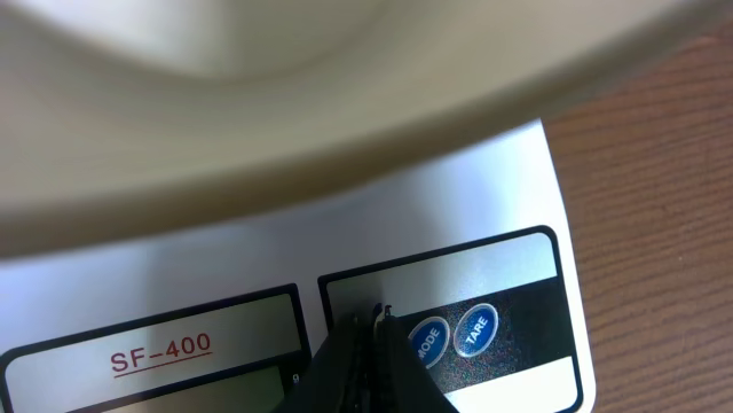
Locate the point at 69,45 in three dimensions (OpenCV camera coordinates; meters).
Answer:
(-0.077, -0.041, 0.094)

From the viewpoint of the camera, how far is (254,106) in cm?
9.8

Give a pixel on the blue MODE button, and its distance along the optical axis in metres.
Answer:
[424, 340], 0.100 metres

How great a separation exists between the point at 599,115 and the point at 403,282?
0.330 ft

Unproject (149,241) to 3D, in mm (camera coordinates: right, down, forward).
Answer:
(-54, 9, 90)

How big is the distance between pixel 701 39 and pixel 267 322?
0.194 meters

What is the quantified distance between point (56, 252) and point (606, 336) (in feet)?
0.538

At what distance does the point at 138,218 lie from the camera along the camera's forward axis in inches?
3.49

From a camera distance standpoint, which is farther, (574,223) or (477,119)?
(574,223)

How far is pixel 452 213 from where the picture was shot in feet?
0.334

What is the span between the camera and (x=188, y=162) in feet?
0.294

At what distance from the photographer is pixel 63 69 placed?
9.2cm

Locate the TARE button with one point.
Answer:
(475, 328)

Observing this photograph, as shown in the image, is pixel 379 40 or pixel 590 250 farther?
pixel 590 250

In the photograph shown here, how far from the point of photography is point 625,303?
0.129 meters

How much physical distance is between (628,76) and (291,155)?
132 mm

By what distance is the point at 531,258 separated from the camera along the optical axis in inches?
4.13

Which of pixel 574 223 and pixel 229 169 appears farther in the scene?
pixel 574 223

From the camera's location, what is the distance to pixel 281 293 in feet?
0.308
